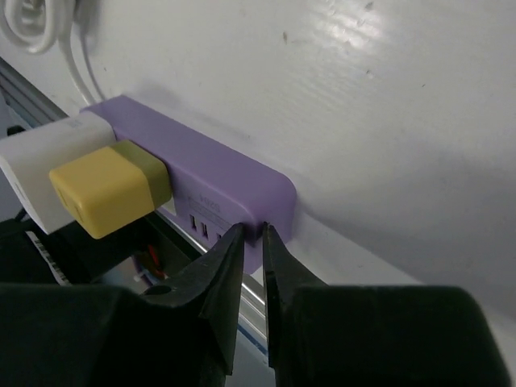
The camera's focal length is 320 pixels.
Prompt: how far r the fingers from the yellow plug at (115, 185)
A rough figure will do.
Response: ~0.07 m

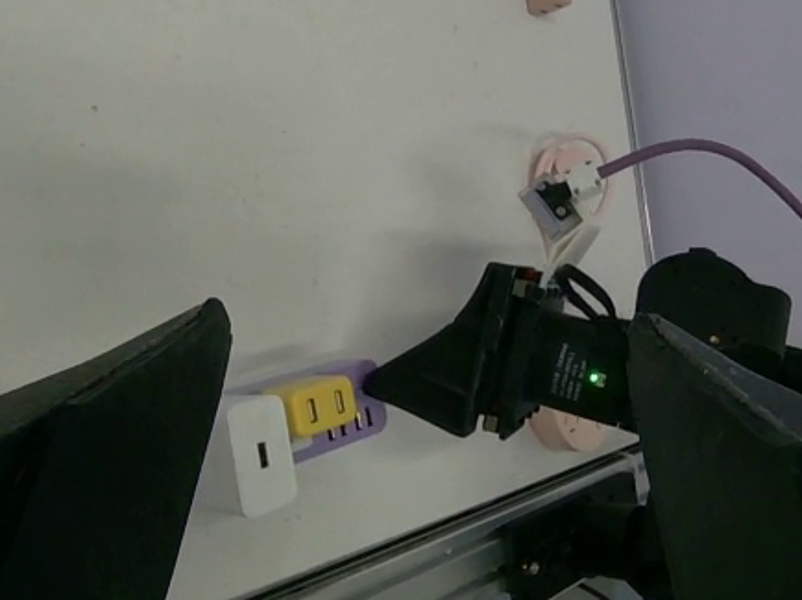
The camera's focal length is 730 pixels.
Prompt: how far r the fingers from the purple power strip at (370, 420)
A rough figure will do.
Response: ~0.33 m

